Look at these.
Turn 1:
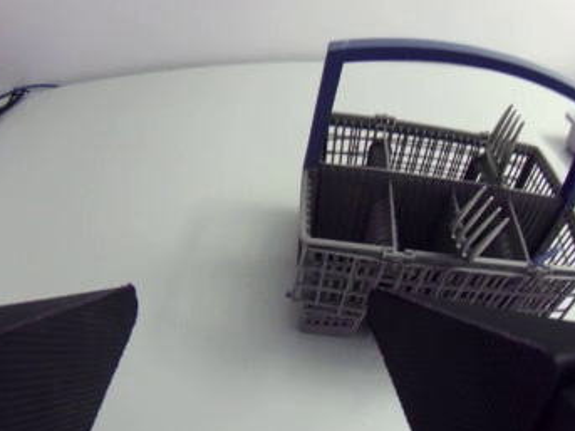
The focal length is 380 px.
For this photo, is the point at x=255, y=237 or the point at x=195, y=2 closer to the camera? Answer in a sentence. Checking the point at x=255, y=237 against the point at x=195, y=2, the one with less depth is the point at x=255, y=237.
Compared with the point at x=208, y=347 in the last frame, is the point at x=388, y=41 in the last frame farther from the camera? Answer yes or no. No
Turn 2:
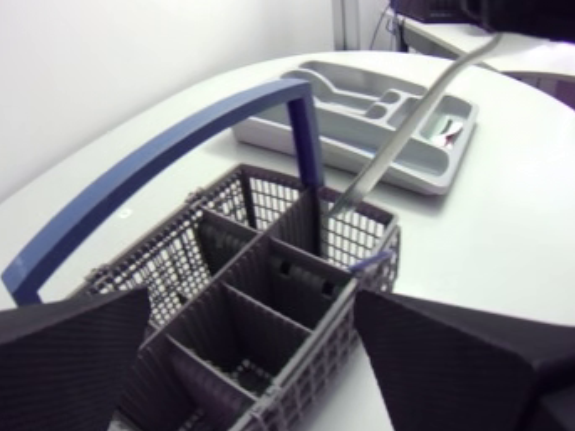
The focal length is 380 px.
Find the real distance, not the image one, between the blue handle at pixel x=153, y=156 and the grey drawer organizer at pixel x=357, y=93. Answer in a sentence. The 3D distance between the blue handle at pixel x=153, y=156 and the grey drawer organizer at pixel x=357, y=93 comes to 623 mm.
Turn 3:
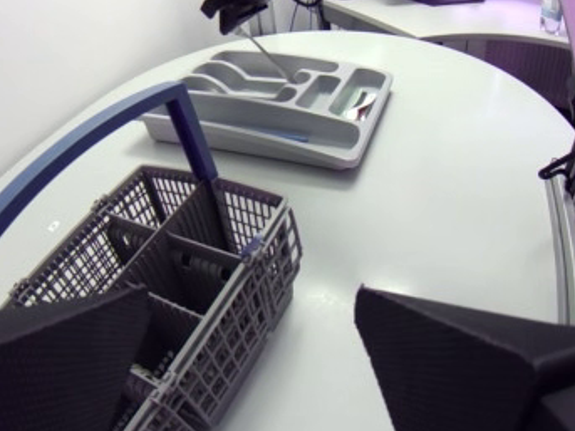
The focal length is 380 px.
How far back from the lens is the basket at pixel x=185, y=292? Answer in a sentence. Relative to the camera, the basket at pixel x=185, y=292 sits at a depth of 297 mm.
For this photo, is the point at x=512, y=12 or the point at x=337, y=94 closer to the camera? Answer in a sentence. Comparing the point at x=512, y=12 with the point at x=337, y=94, the nearer to the camera is the point at x=337, y=94.
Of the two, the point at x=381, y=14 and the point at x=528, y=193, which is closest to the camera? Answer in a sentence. The nearer to the camera, of the point at x=381, y=14 and the point at x=528, y=193, is the point at x=528, y=193.
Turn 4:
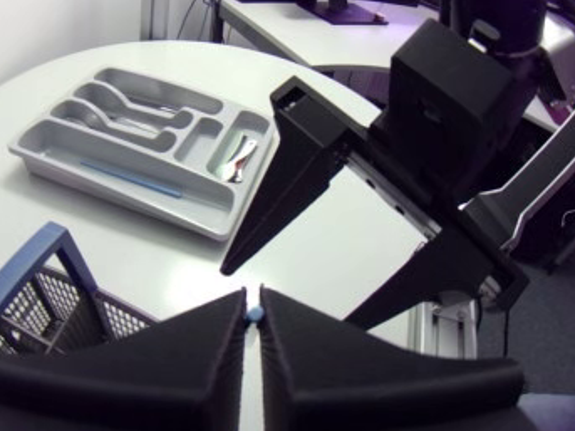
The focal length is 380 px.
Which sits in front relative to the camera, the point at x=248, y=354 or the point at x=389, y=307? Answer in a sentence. When the point at x=248, y=354 and the point at x=389, y=307 are compared by distance to the camera, the closer is the point at x=389, y=307.
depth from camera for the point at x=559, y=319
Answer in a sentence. Along the camera's viewing axis, the point at x=559, y=319 is 1507 mm out.
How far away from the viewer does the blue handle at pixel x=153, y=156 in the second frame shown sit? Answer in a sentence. Looking through the camera, the blue handle at pixel x=153, y=156 in the second frame shown is about 154 mm away.
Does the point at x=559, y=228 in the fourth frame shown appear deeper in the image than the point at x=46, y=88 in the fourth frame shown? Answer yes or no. Yes
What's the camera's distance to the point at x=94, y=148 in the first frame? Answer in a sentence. The distance from the camera to the point at x=94, y=148 in the first frame is 478 mm.
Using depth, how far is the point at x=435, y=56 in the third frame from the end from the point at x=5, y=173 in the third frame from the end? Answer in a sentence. Between the point at x=435, y=56 in the third frame from the end and the point at x=5, y=173 in the third frame from the end, the distance is 1357 mm.
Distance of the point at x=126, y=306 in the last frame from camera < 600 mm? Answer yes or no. Yes
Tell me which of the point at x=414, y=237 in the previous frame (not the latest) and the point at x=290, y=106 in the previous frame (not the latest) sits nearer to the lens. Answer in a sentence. For the point at x=414, y=237 in the previous frame (not the latest) versus the point at x=290, y=106 in the previous frame (not the latest), closer to the camera is the point at x=414, y=237 in the previous frame (not the latest).
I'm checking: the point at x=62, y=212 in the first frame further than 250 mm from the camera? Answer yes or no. Yes
